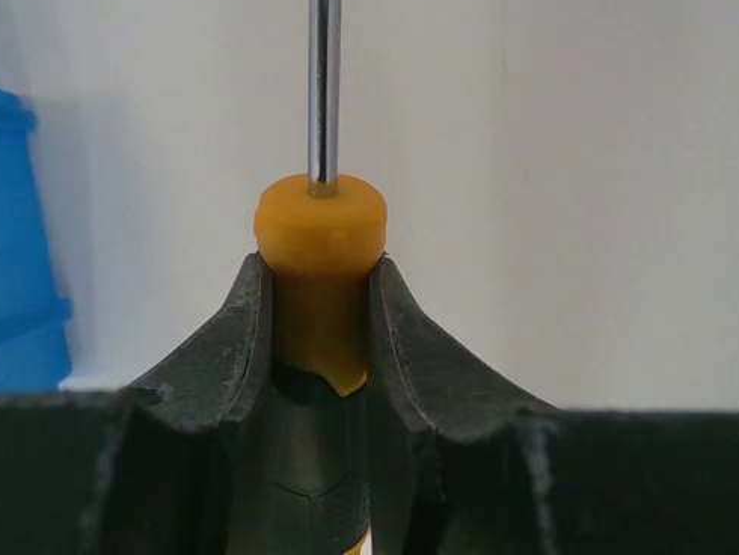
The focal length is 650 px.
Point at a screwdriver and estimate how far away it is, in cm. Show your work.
Pixel: (302, 513)
Edges: (266, 190), (383, 199)
Span in the image = √((383 - 266)² + (199 - 190)²) = 117 px
Actual span ≈ 2.3 cm
Distance = focal length × actual span / span in the image = 650 × 2.3 / 117 = 12.8 cm
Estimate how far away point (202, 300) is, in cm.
45.3
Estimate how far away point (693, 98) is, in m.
0.418
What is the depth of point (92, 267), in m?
0.461
